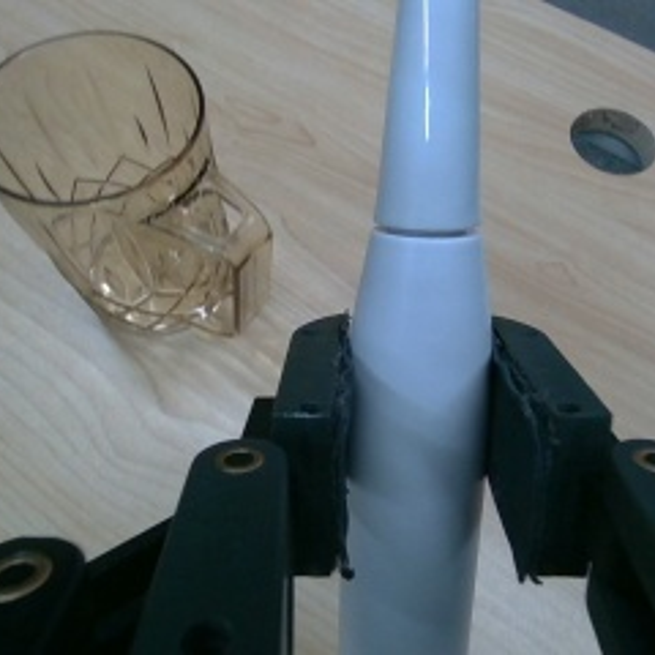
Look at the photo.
Edge to edge, the cup spans 7.1 cm.
The depth of the cup is 24.0 cm.
